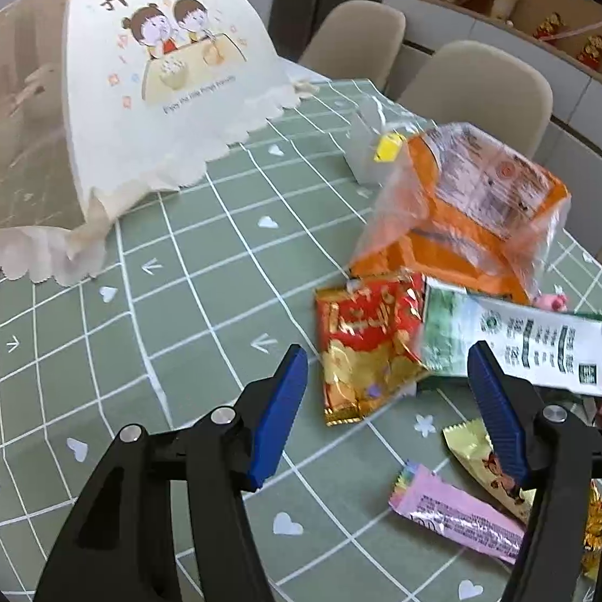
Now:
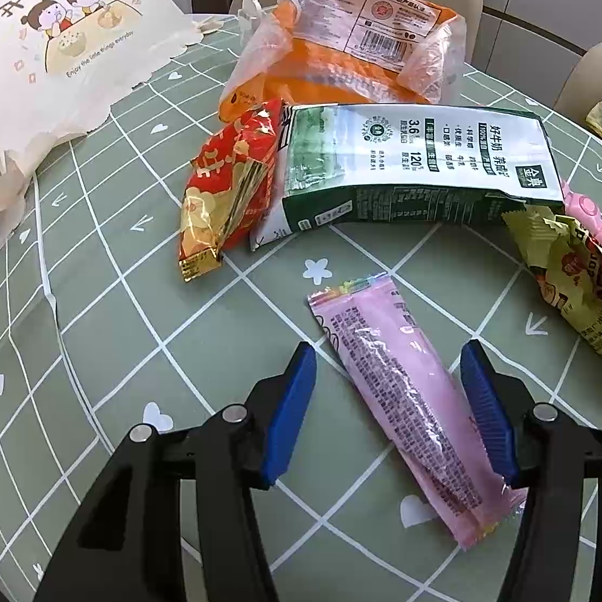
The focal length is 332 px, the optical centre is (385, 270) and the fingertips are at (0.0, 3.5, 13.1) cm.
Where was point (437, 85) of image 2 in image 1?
[536, 275]
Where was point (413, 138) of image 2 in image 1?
[515, 334]
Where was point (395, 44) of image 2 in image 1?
[507, 209]
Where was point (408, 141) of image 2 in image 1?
[511, 336]
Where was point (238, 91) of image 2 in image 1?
[377, 249]
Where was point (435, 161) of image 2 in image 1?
[527, 356]
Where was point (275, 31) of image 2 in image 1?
[415, 194]
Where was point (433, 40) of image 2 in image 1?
[544, 225]
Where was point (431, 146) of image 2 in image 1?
[526, 342]
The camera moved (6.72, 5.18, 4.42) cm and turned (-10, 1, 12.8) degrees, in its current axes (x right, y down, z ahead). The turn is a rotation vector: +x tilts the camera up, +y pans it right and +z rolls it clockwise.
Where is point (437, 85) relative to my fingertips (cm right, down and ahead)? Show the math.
Match in image 1: (536, 275)
Lens distortion: too large to triangulate
Depth ≈ 17.7 cm
Right of the camera ≈ 3.1 cm
Down from the camera ≈ -11.2 cm
Offset = (right, down, depth) - fingertips = (3.1, -11.2, 17.7) - (0.0, 3.5, 13.1) = (3.1, -14.7, 4.6) cm
Between the fingers? no
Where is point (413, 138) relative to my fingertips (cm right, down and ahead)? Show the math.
Match in image 1: (515, 334)
Lens distortion: too large to triangulate
Depth ≈ 15.1 cm
Right of the camera ≈ 1.4 cm
Down from the camera ≈ -6.4 cm
Offset = (right, down, depth) - fingertips = (1.4, -6.4, 15.1) - (0.0, 3.5, 13.1) = (1.4, -9.9, 2.0) cm
Between the fingers? no
